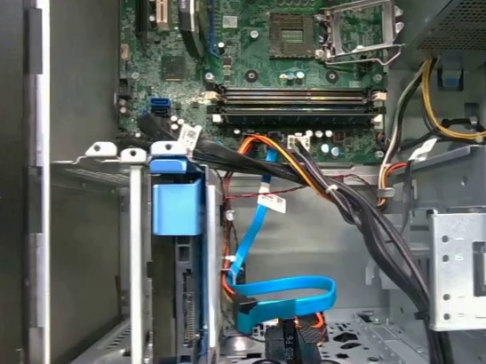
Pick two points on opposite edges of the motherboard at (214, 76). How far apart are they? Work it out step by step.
Real span: about 24.2 cm
Edge pixels: (120, 76), (384, 76)
Span in pixels = 384 - 120 = 264 px
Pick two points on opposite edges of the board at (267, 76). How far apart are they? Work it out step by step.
Real span: about 24.2 cm
Edge pixels: (121, 76), (384, 76)
Span in pixels = 384 - 121 = 263 px
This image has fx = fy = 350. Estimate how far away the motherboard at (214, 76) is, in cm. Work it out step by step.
Depth = focal length * real span / span in pixels = 350 * 24.2 / 264 = 32.1 cm
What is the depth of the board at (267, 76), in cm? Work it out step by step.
Depth = focal length * real span / span in pixels = 350 * 24.2 / 263 = 32.2 cm
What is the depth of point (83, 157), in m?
0.179
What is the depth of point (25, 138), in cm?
16.1
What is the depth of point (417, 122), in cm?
33.8
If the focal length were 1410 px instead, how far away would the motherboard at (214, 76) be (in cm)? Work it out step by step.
Depth = focal length * real span / span in pixels = 1410 * 24.2 / 264 = 129.2 cm
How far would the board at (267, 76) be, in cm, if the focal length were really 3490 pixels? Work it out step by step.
Depth = focal length * real span / span in pixels = 3490 * 24.2 / 263 = 321.1 cm
